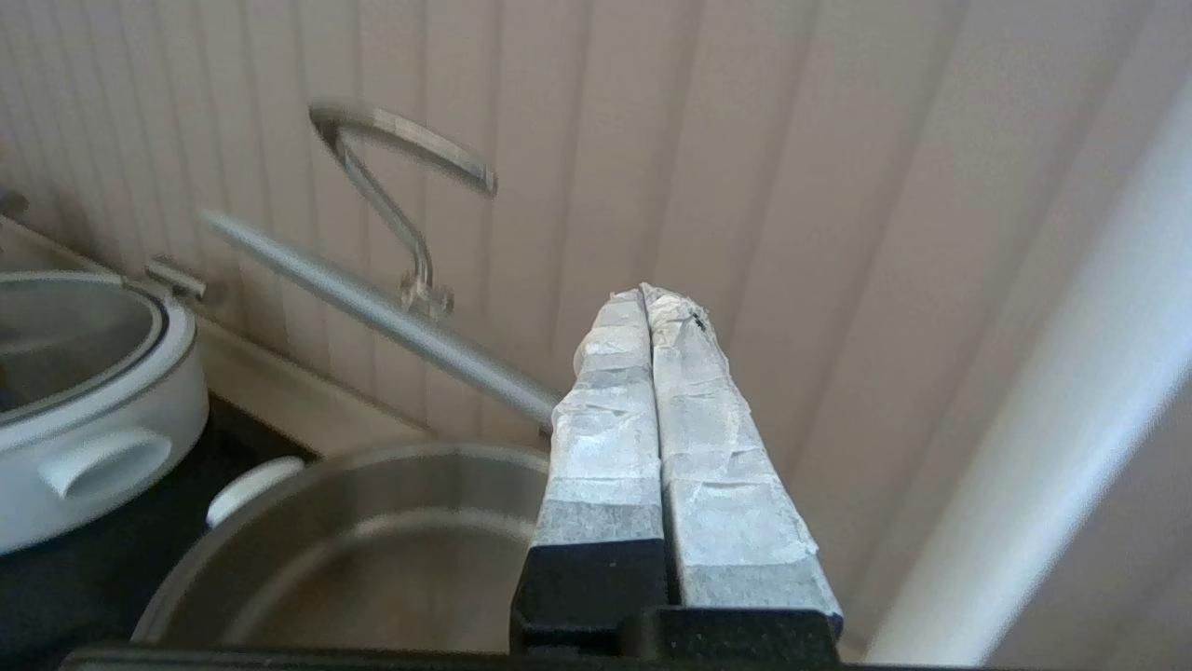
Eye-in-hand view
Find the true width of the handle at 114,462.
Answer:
5.1 centimetres
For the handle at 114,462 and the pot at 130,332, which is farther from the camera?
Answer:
the pot
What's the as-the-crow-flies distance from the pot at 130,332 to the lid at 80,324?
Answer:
8.4 centimetres
